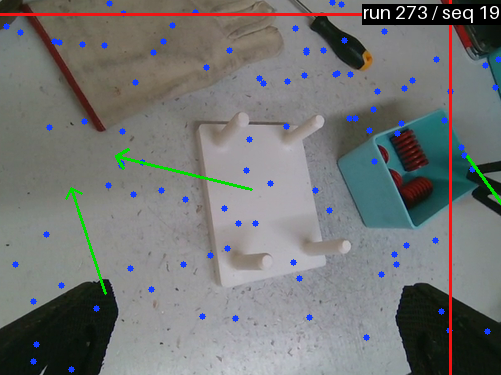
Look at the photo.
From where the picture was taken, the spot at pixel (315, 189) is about 37.9 centimeters away.
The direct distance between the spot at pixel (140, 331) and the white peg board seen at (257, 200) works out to 15.6 centimeters.
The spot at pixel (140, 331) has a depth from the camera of 27.0 centimeters.
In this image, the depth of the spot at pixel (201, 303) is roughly 29.6 centimeters.
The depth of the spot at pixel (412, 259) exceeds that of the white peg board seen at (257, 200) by 9.1 centimeters.
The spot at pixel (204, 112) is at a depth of 34.2 centimeters.
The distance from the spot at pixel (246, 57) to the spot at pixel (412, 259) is 32.8 centimeters.
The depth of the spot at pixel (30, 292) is 24.6 centimeters.
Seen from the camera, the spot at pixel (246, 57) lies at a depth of 35.4 centimeters.
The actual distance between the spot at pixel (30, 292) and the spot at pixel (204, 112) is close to 22.0 centimeters.
